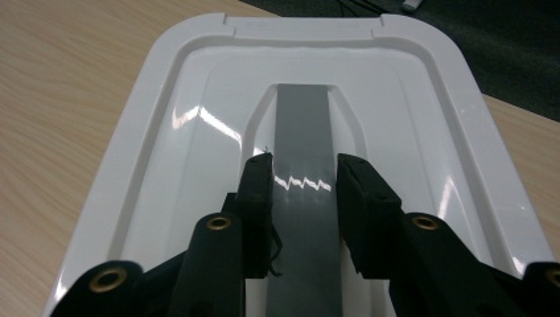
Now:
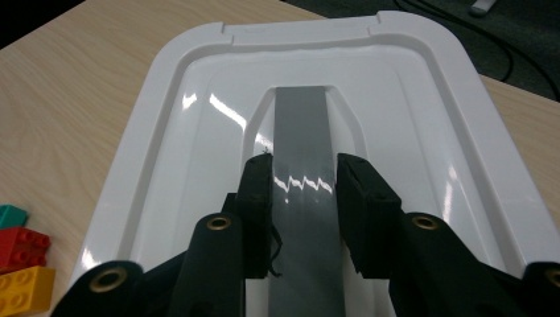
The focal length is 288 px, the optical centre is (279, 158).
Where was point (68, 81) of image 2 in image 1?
out of view
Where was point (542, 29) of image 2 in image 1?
[460, 25]
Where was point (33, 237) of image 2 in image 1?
out of view
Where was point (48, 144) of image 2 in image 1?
out of view
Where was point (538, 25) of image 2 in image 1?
[457, 22]
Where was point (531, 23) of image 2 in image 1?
[452, 19]
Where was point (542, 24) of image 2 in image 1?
[460, 21]
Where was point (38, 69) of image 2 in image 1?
out of view
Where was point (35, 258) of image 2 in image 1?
out of view
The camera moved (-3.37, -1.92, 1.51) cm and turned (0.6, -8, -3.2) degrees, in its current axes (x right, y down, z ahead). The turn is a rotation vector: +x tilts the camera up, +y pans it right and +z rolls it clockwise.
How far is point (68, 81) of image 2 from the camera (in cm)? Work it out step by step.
Match in image 1: out of view, so can't triangulate
Depth by eye ≈ 36.3 cm
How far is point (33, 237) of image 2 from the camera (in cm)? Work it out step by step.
Match in image 1: out of view, so can't triangulate
Depth by eye ≈ 23.7 cm
